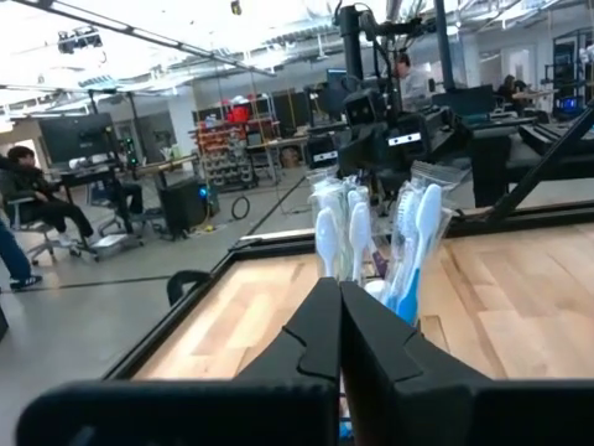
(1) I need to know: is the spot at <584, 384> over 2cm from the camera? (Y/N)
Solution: Y
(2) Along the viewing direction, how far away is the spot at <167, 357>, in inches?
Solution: approximately 20.3in
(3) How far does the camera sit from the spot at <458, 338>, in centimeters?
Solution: approximately 44.4cm
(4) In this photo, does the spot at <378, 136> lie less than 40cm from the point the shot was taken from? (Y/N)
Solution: N
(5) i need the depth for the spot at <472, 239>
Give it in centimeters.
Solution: approximately 71.6cm
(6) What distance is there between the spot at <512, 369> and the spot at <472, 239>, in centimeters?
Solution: approximately 37.1cm
